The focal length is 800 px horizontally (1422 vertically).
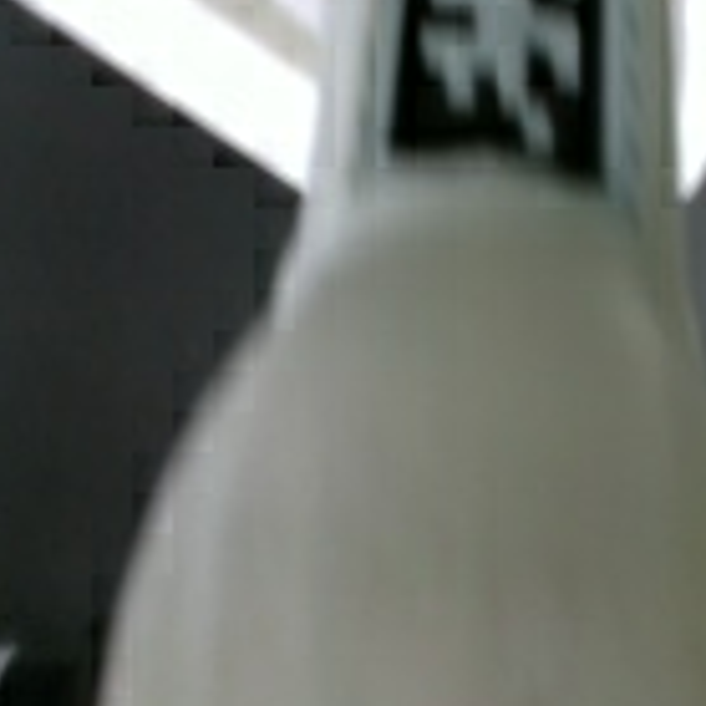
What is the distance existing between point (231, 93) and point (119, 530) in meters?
0.20

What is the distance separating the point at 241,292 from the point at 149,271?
0.03 meters

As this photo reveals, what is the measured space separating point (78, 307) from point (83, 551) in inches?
4.02

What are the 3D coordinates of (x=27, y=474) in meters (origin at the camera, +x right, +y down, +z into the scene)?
(-0.130, 0.027, 0.339)

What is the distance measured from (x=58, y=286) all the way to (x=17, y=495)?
0.304ft

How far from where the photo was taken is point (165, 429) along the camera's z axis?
0.31 metres

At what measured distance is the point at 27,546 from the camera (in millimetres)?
367

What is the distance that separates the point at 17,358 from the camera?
301 millimetres

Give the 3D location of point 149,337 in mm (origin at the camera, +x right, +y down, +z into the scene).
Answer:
(-69, -3, 282)

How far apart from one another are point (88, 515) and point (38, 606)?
6.7cm

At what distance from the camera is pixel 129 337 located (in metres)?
0.28

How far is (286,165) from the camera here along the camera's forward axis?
7.41 inches

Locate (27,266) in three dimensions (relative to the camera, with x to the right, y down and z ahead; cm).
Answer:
(-10.6, -1.6, 27.5)

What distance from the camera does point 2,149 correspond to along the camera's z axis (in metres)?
0.25

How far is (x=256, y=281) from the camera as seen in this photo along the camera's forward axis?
25.9 centimetres

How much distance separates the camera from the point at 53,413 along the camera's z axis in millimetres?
314

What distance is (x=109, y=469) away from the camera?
32.6cm
